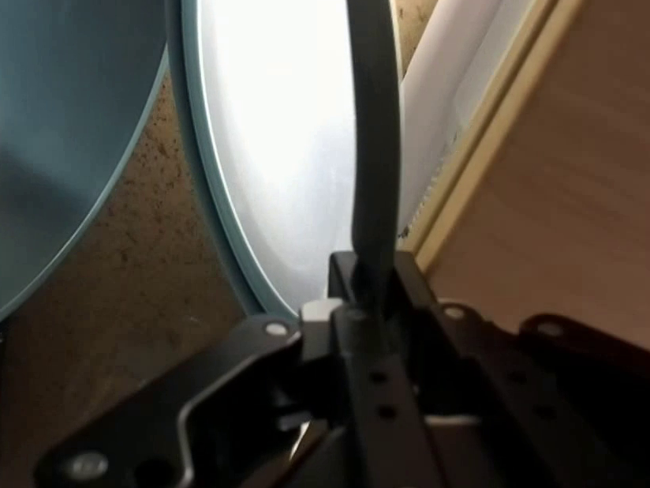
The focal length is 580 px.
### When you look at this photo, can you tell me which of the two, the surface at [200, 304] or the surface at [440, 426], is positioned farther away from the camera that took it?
the surface at [200, 304]

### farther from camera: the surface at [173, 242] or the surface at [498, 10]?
the surface at [173, 242]

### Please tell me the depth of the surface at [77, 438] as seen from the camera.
8.6 cm

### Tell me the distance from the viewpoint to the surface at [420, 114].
45.0 cm

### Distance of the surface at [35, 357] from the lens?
59.1 cm

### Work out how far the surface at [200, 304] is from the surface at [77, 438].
48.2 cm

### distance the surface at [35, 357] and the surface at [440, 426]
59.7 cm

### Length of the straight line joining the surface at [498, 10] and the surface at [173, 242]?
32.9 cm

